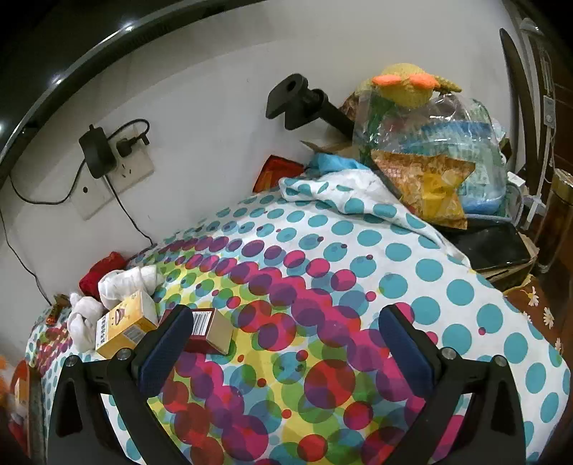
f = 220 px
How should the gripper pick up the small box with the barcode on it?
Close the jaws gently on opposite sides of it so that the box isn't crushed.

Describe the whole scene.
A surface covered in a colourful polka-dot cloth stands against a pale wall, with two dark gripper fingers reaching in from the bottom. Small boxes and bundled red and white fabric are on the left, while a clear plastic bag, a shiny orange-brown packet and a yellow toy-like item are piled on the right. A black plug and cables are on the wall at the left.

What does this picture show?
It shows a gripper's view of a spotted, cloth-covered surface with household items gathered at its left and right sides.

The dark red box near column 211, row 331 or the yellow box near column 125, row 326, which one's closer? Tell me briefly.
Looks like the dark red box.

